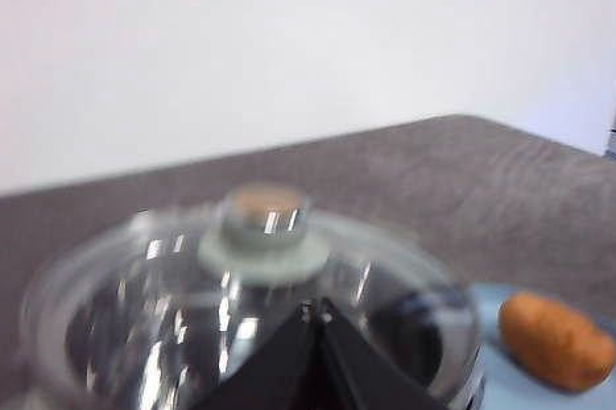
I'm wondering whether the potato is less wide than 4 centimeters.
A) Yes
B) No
B
